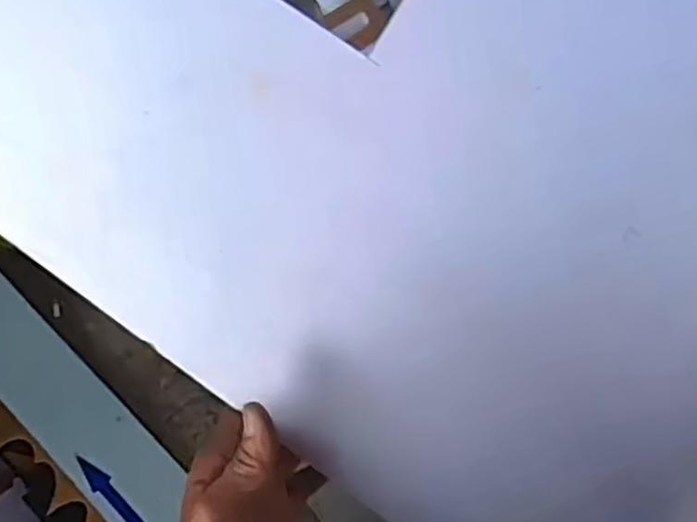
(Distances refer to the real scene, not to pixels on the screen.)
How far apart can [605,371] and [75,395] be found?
1.172m

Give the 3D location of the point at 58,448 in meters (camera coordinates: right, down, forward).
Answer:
(-0.537, 0.346, 1.316)

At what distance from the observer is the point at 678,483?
420 mm

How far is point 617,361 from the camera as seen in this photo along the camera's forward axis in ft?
1.299

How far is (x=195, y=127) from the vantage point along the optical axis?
398 mm

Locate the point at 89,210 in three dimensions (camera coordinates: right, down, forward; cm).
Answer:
(-15.8, -3.1, 42.9)

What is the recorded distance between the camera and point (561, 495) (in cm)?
42.1

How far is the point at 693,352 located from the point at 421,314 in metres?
0.152

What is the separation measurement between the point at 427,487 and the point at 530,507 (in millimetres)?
62

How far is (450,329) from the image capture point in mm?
409

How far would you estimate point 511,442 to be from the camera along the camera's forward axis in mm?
417

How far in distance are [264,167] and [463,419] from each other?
190 mm

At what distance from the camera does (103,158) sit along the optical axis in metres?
0.418

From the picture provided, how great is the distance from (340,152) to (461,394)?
0.159 m

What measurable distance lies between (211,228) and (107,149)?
0.077 metres

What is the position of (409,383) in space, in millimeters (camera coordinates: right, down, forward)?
(37, 73, 422)

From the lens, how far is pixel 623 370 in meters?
0.397

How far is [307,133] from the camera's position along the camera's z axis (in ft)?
1.272
